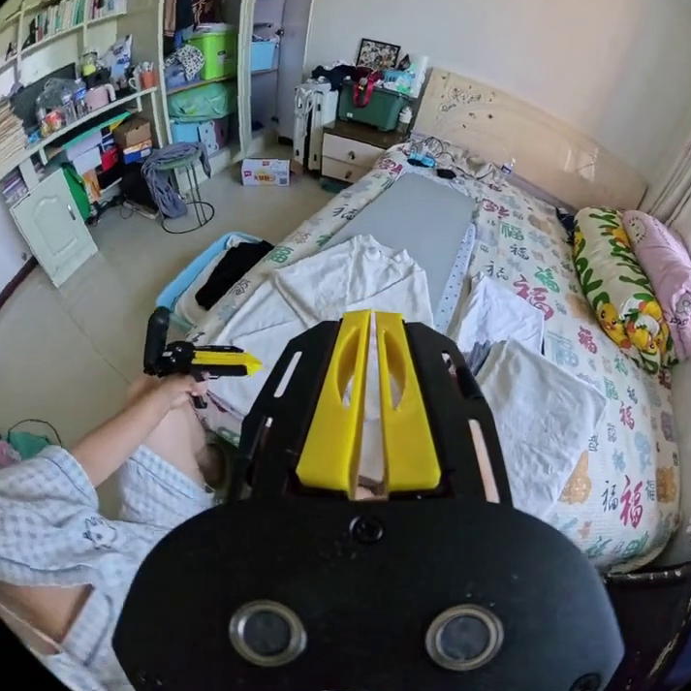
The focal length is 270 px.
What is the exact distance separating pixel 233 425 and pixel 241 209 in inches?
74.64

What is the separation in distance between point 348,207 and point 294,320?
0.733 metres

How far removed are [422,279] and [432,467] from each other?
3.294 feet

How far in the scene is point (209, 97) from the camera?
1.613 m

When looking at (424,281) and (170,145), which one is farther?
(170,145)

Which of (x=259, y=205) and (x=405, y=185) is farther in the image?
(x=259, y=205)

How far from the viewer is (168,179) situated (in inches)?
66.12

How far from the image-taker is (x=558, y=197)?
1.724 meters

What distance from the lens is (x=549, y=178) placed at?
1.666 metres

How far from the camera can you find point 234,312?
818mm

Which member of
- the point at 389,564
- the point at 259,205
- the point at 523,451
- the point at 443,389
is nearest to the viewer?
the point at 389,564

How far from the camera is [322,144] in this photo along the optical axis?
1.921m

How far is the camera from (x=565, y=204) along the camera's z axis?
1.712 metres

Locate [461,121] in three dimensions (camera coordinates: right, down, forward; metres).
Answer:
(0.928, -1.852, 1.669)

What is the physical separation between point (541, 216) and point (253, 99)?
10.054ft

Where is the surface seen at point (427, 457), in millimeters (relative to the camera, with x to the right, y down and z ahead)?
(20, 29, 64)

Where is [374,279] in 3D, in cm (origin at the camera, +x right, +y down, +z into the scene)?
(10.2, -23.6, 95.8)

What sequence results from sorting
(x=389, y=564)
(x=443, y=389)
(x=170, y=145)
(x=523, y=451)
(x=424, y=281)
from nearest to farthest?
(x=389, y=564) < (x=443, y=389) < (x=523, y=451) < (x=424, y=281) < (x=170, y=145)

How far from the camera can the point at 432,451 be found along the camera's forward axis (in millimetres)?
66

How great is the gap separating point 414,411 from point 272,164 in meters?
2.597

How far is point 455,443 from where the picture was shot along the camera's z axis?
2.62 inches

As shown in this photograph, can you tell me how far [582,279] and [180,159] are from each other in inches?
101.77

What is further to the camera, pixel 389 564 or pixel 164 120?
pixel 164 120
